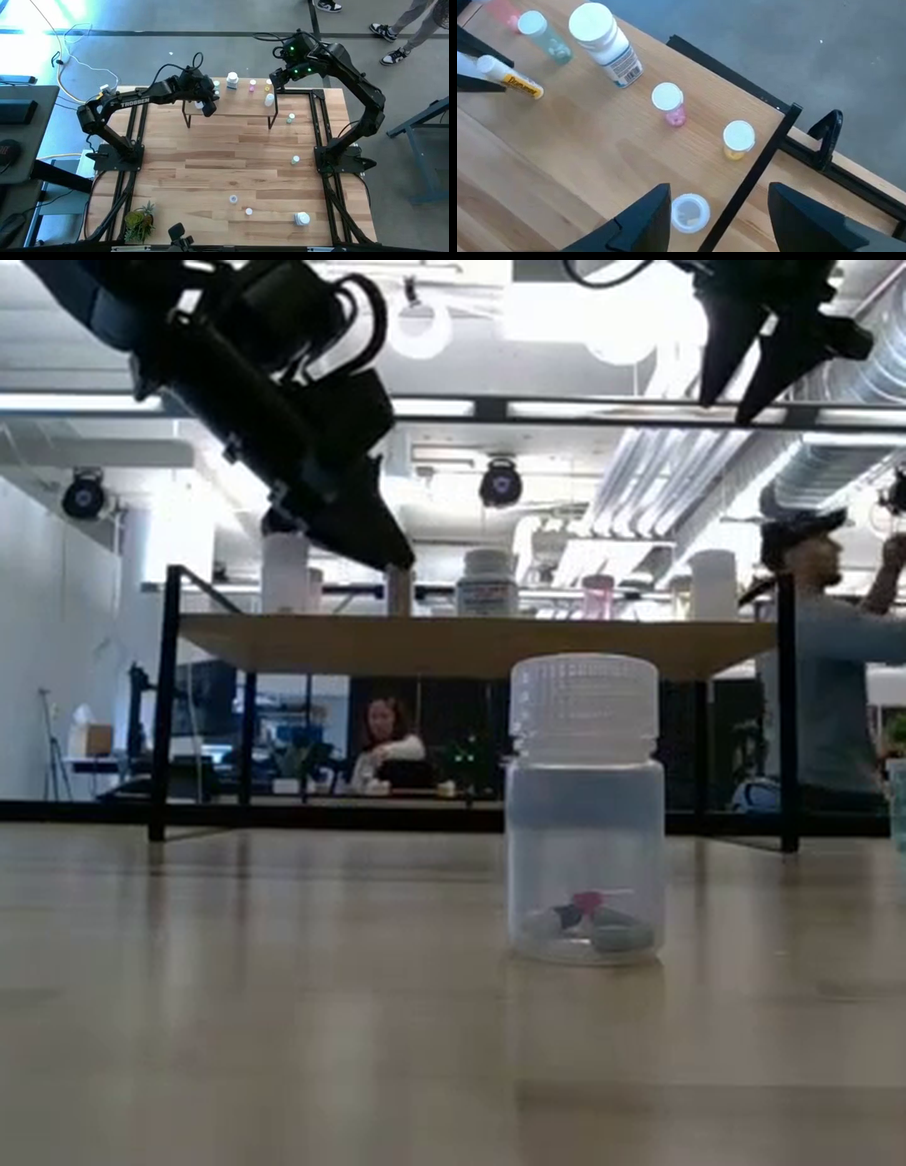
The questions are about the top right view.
[INFO] forward gripper travel left to the yellow bottle at (737, 139): 12.5 cm
[INFO] the yellow bottle at (737, 139) lateral offset relative to the gripper: right by 2.3 cm
